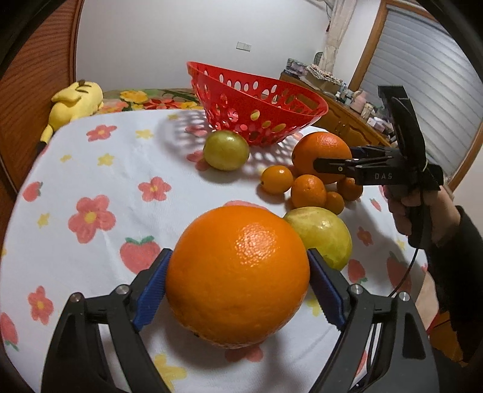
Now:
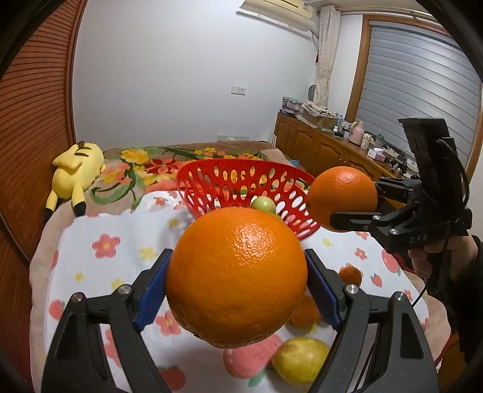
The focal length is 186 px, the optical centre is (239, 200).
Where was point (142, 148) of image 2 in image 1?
[141, 90]
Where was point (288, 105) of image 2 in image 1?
[292, 66]
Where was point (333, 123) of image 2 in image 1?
[336, 88]
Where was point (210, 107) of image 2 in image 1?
[213, 59]
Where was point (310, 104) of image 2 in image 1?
[315, 67]
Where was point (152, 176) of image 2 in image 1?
hidden
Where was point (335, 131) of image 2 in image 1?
[337, 96]
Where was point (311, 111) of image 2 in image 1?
[315, 73]
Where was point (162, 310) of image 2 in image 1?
[149, 178]
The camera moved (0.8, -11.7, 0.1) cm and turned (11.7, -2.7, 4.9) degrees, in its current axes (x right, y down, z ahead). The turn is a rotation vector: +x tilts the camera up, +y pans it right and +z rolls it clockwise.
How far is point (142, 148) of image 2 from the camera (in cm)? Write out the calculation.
Same point in image 1: (141, 90)
Lens distortion: too large to triangulate
Estimated depth ≈ 116.3 cm
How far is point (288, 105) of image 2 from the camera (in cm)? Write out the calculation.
Same point in image 1: (292, 66)
Lens distortion: too large to triangulate
Estimated depth ≈ 200.5 cm
